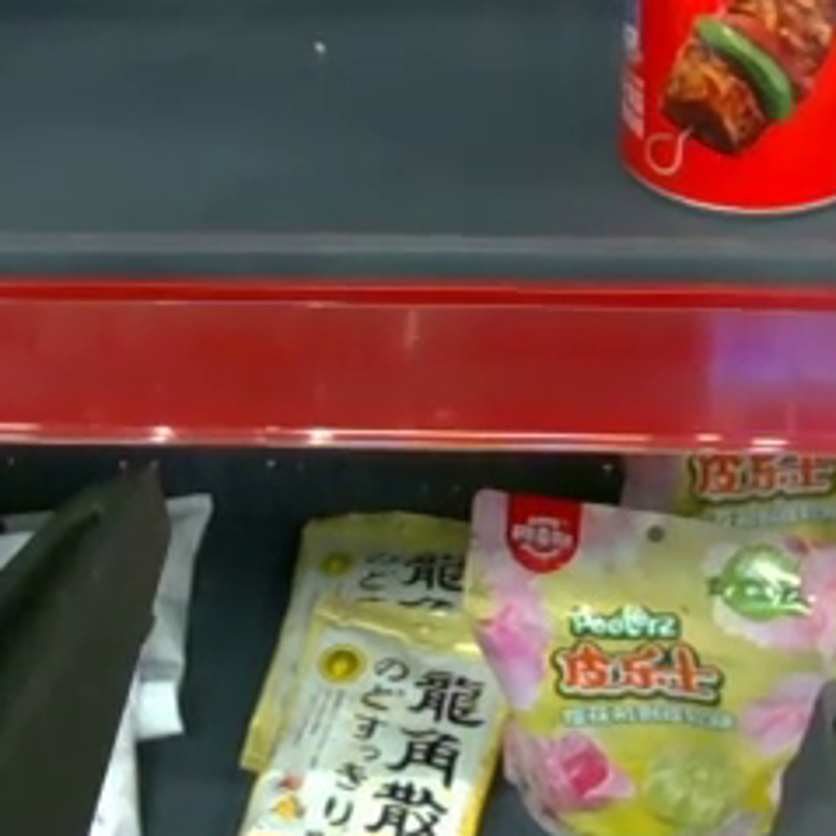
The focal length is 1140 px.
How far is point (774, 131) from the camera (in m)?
0.258
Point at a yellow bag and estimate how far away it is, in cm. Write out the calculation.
Position in the image: (358, 830)
Endpoints: (276, 735), (486, 789)
Size in pixels = sqrt((486 - 276)**2 + (789 - 735)**2) = 217 px
Physical size ~ 12.4 cm
Distance from the camera = focal length * physical size / size in pixels = 1140 * 12.4 / 217 = 65.1 cm
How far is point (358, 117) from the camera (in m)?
0.315
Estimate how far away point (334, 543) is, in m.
0.743
